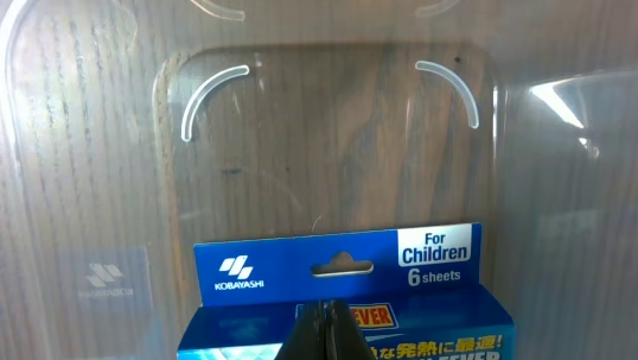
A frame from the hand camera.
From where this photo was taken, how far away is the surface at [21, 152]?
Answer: around 123 mm
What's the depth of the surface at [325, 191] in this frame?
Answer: around 136 mm
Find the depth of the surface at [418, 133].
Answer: around 135 mm
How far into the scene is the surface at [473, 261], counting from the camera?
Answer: around 139 mm
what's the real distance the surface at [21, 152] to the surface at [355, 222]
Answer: around 112 mm
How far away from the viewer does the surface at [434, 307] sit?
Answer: around 128 mm
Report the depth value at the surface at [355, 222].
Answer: around 139 mm
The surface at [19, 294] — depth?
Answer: around 131 mm
